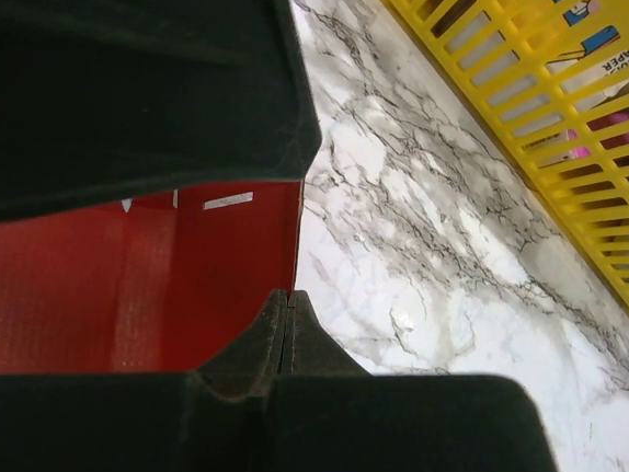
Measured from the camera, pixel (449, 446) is 3.0cm away.
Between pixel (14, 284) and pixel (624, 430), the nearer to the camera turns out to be pixel (14, 284).
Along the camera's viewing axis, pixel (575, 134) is 27.6cm out.
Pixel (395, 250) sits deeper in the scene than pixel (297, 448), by 24.4cm.
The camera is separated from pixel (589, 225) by 31.8cm.
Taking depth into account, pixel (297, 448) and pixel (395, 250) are 25.0cm apart.
